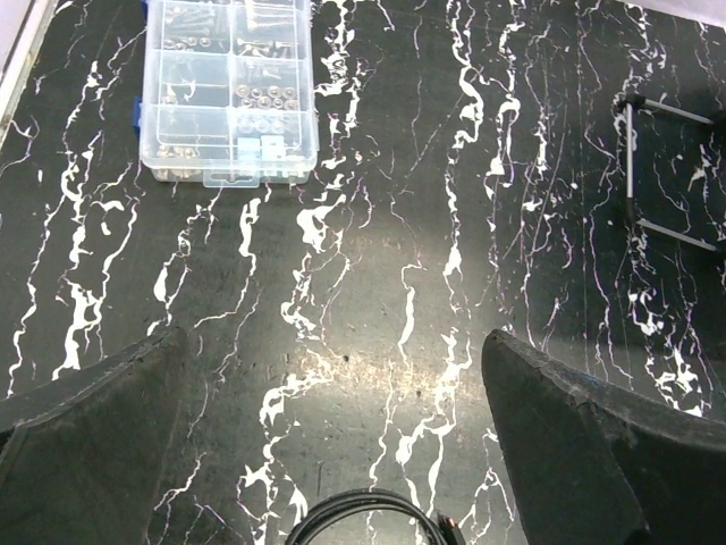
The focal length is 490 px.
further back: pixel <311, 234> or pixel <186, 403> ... pixel <311, 234>
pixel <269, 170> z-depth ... 38.9 cm
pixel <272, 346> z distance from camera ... 37.5 cm
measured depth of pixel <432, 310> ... 41.2 cm
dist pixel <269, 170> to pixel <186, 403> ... 18.8 cm
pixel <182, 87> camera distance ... 38.6 cm
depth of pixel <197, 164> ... 37.1 cm
